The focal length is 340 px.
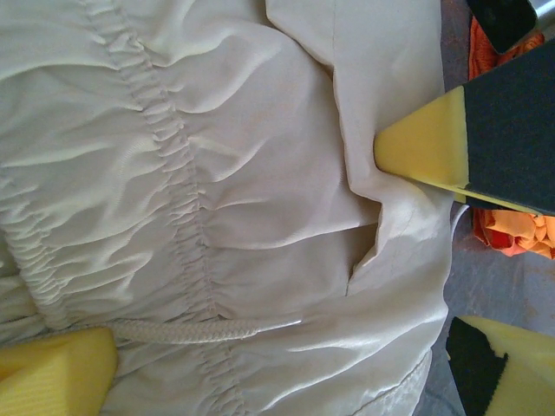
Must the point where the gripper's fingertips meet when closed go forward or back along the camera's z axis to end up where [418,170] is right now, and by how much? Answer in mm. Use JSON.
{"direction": "forward", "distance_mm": 33}

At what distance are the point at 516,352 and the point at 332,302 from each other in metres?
0.09

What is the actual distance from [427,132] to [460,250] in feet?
0.78

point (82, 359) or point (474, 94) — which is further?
point (474, 94)

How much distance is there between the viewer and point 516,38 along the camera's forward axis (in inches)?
6.75

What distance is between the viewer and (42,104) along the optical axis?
0.10 meters

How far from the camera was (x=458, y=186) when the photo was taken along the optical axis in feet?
0.38

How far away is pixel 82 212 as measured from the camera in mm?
108

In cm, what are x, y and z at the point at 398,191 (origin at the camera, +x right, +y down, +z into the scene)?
(5.5, -0.8, 15.0)

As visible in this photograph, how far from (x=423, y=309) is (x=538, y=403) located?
115 millimetres

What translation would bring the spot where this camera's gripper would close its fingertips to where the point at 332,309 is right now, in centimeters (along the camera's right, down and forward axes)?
(2.6, 1.1, 6.1)

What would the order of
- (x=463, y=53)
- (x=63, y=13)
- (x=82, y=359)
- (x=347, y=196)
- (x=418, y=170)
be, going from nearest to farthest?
(x=82, y=359), (x=63, y=13), (x=418, y=170), (x=347, y=196), (x=463, y=53)

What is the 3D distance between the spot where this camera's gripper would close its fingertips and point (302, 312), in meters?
0.06

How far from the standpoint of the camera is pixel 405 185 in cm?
15.0

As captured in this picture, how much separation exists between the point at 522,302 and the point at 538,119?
1.608 feet

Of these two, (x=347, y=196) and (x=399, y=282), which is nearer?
(x=347, y=196)

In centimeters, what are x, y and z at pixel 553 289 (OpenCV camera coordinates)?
(43.6, 12.5, 52.5)

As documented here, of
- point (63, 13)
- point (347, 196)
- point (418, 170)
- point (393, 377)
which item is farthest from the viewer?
point (393, 377)

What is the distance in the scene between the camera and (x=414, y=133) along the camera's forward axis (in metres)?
0.13

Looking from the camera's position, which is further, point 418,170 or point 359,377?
point 359,377

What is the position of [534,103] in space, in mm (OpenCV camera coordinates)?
(83, -33, 107)

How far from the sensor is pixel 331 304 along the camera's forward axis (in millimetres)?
154

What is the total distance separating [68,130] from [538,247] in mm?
511

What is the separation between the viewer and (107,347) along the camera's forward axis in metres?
0.09

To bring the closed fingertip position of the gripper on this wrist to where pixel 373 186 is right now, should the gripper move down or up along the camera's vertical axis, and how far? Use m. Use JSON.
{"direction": "up", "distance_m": 0.044}

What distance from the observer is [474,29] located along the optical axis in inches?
12.18

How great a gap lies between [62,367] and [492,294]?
0.43 metres
